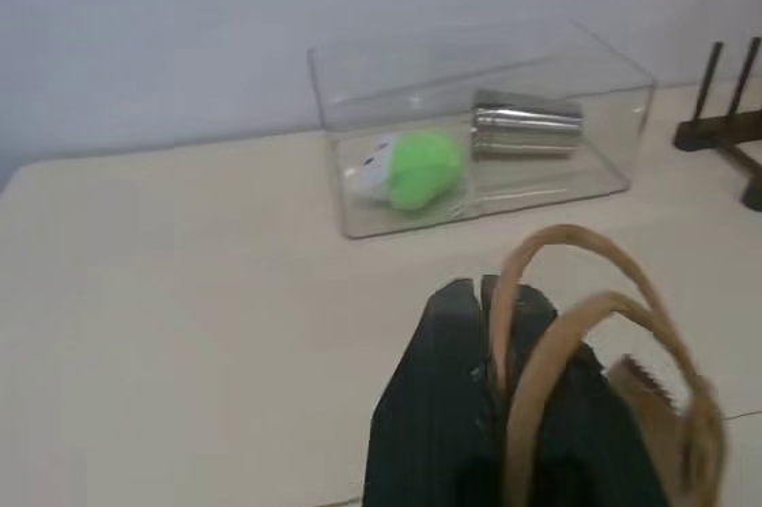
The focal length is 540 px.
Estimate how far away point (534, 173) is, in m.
0.459
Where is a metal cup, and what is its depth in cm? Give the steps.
Position in the image: (512, 123)
Endpoints: (472, 124), (581, 124)
Size in the image = 581 - 472 = 109 px
Actual size ≈ 9.3 cm
Distance from the camera = focal length * actual size / size in the image = 540 * 9.3 / 109 = 46.1 cm
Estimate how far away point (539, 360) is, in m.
0.063
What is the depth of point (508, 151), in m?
0.468
